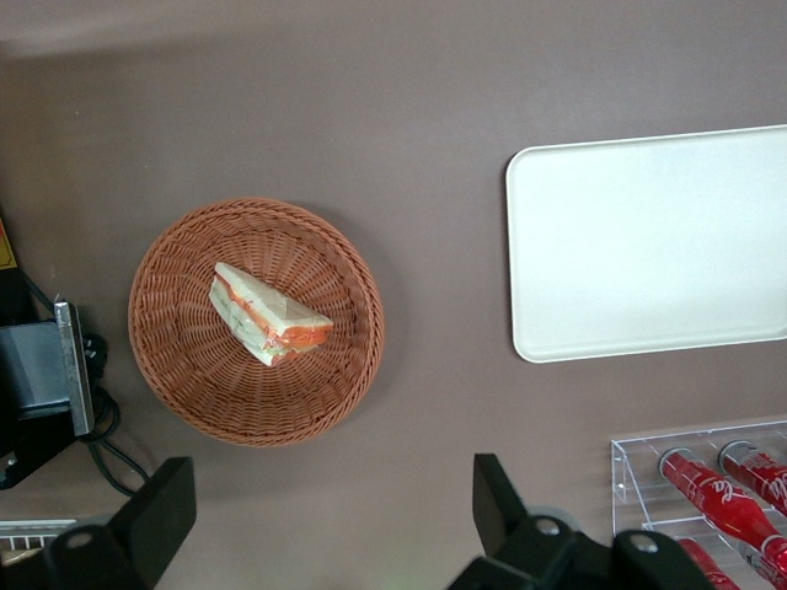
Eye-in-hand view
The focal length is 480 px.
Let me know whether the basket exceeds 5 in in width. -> Yes.
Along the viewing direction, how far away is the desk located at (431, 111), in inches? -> 22 in.
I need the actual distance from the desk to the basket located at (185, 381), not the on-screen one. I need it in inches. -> 17 in.
